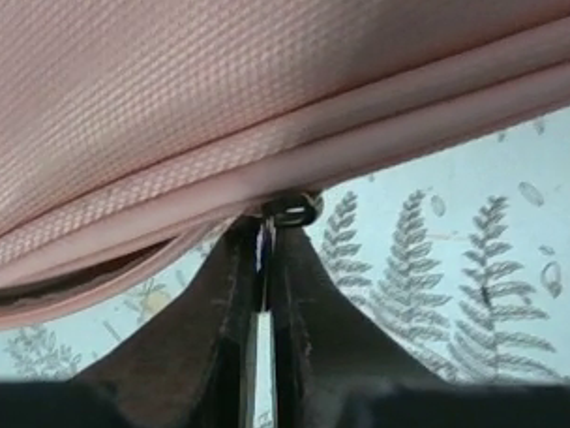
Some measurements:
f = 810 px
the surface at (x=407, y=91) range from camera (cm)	11.1
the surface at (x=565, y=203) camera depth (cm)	19.0
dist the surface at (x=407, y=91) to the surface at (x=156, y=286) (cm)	16.0
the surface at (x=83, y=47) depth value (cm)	11.3
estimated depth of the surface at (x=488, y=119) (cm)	11.3
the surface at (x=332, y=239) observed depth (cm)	22.0
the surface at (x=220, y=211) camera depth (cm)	12.1
